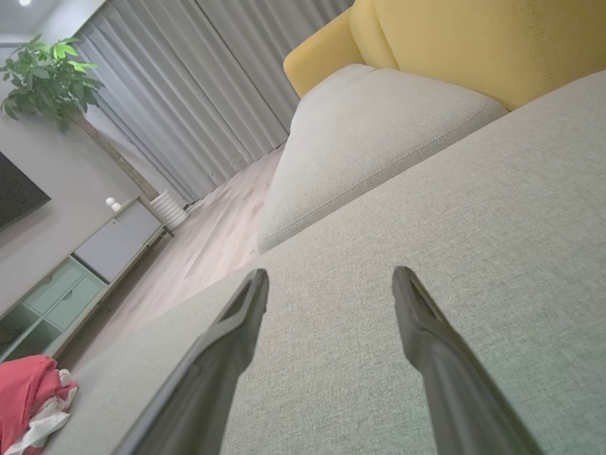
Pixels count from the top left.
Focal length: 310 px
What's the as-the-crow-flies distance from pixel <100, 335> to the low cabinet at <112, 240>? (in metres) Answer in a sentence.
Measured in 3D, the distance from pixel <100, 335> to the low cabinet at <112, 240> is 0.81 m.
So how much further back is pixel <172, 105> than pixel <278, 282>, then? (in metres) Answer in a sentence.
The distance from the camera to pixel <172, 105> exceeds that to pixel <278, 282> by 3.44 m.
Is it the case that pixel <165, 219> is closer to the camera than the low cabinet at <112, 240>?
No
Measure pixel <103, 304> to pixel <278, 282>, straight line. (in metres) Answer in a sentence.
From pixel <103, 304> to pixel <278, 282> it is 3.02 m.
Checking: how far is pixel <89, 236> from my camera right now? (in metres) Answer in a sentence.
Pixel <89, 236> is at a depth of 2.43 m.
